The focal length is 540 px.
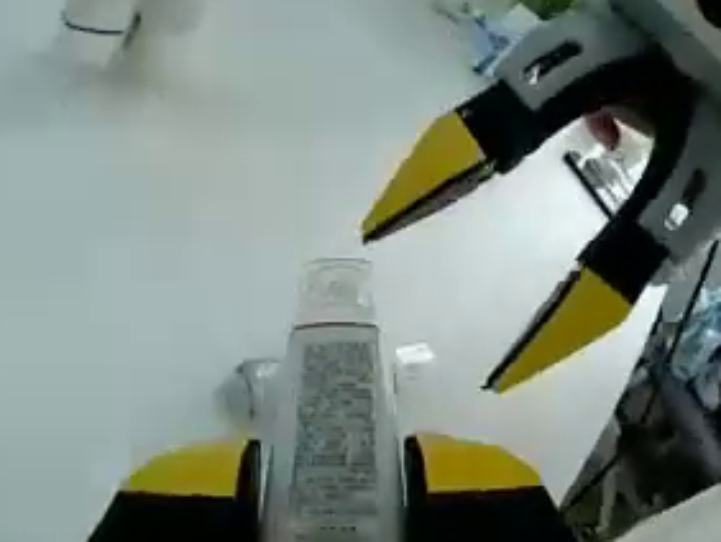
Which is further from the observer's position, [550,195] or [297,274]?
[550,195]

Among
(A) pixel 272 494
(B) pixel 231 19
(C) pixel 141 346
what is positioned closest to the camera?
(A) pixel 272 494

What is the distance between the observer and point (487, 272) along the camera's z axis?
450 millimetres

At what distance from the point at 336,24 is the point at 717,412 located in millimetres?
1579

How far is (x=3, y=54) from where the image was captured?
25.1 centimetres

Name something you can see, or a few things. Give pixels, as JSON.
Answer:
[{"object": "clear bottle", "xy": [331, 441]}]

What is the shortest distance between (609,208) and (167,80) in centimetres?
70.1

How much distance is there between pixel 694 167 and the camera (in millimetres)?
162

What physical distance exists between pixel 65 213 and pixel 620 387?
1.646ft

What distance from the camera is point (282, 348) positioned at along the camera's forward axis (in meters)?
0.28

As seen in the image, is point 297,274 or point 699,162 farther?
point 297,274

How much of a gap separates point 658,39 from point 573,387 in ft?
1.10

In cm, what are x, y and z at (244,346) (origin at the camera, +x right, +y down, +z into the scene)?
(-5.6, 3.8, 26.1)

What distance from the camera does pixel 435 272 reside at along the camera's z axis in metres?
0.40

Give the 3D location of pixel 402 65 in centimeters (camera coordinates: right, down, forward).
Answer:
(5.3, -24.3, 61.2)

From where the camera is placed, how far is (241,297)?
0.28 m

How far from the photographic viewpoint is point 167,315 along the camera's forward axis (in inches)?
9.54

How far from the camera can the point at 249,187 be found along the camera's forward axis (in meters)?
0.33
